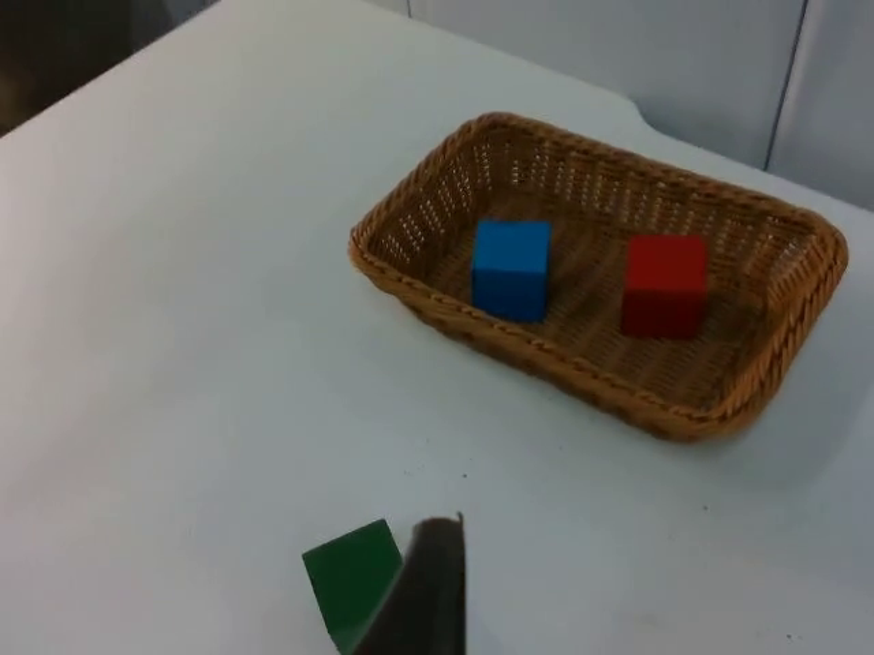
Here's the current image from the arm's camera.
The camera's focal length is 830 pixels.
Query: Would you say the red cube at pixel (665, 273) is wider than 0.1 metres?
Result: No
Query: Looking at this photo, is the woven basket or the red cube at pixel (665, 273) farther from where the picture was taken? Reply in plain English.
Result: The woven basket, it's more distant.
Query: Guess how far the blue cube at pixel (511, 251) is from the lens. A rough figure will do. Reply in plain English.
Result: The blue cube at pixel (511, 251) sits about 0.56 metres away.
